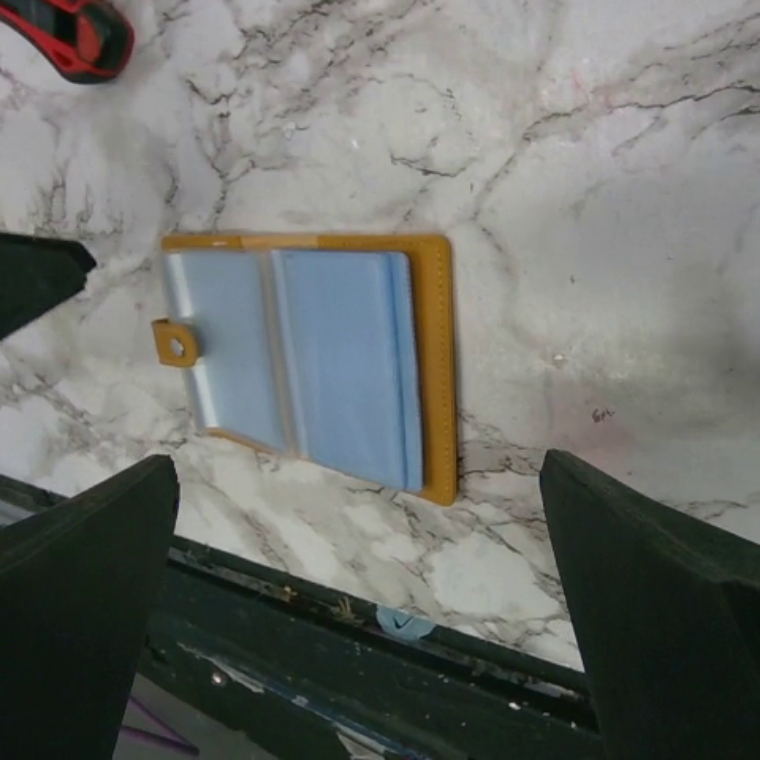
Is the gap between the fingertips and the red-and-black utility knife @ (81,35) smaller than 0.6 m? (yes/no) yes
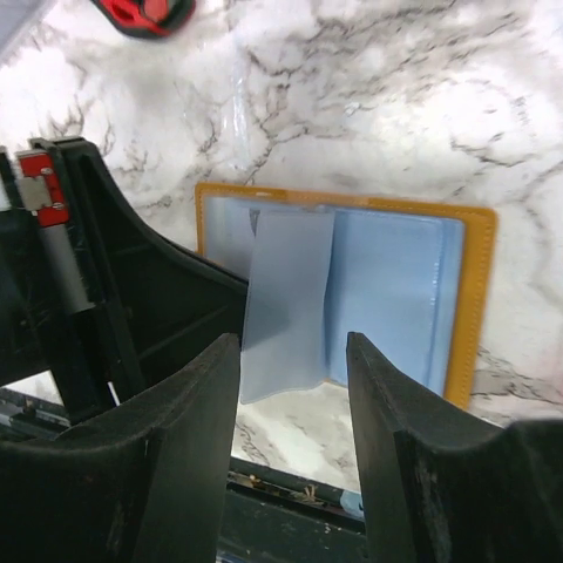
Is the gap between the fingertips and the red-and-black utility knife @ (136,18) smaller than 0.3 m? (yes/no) yes
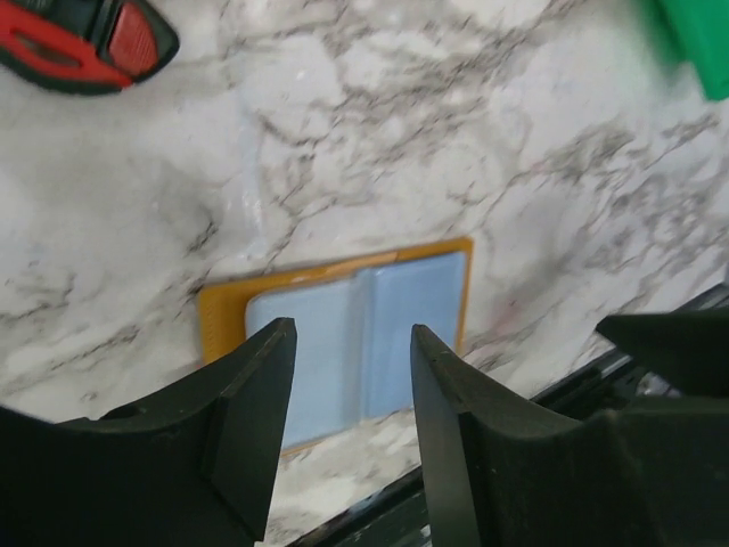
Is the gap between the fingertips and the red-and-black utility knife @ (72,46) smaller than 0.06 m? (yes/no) no
